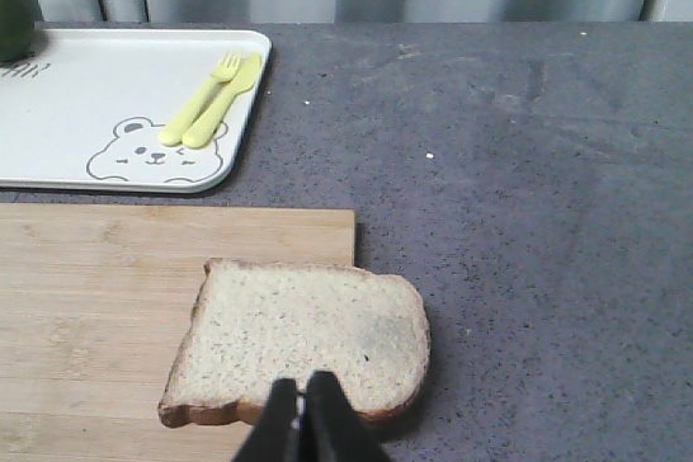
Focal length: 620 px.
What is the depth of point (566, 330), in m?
0.383
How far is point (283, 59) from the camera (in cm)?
65.2
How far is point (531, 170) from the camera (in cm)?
49.6
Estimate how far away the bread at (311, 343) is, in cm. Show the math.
True span: about 13.7 cm
Edges: (182, 343), (428, 343)
Apparent span = 428 - 182 = 246 px
Distance = focal length * true span / apparent span = 620 * 13.7 / 246 = 34.5 cm
